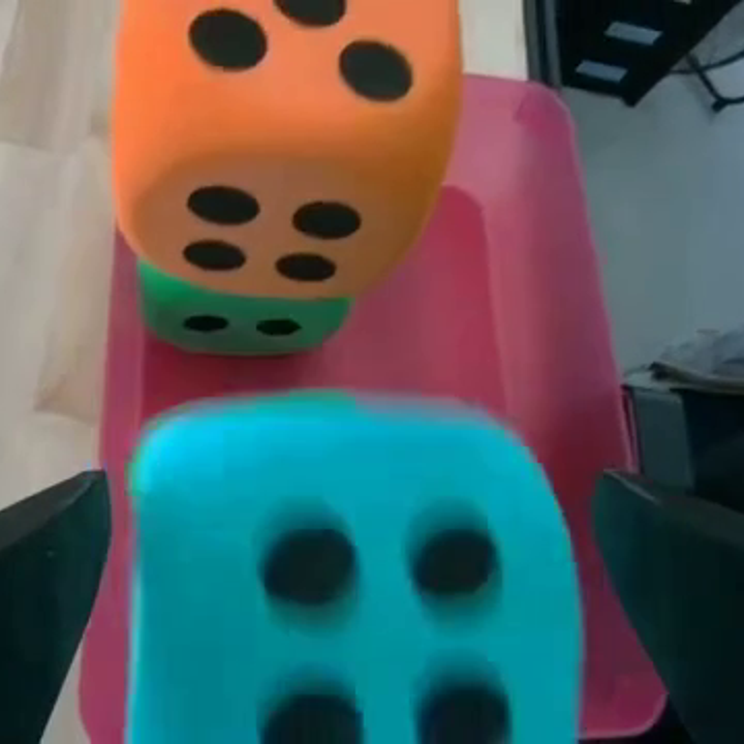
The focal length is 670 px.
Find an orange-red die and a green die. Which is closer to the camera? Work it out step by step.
Orange-red die: pixel (286, 96), depth ≈ 14.0 cm
Green die: pixel (209, 321), depth ≈ 24.8 cm
Depths: 14.0 < 24.8
Answer: orange-red die
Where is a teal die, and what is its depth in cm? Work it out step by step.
Position in the image: (356, 585)
Edge pixels: (137, 568), (573, 568)
Span in the image = 573 - 137 = 436 px
Real span ≈ 7.6 cm
Depth = focal length × real span / span in the image = 670 × 7.6 / 436 = 11.7 cm
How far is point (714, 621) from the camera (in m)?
0.081
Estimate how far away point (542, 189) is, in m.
0.297
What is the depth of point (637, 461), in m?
0.255
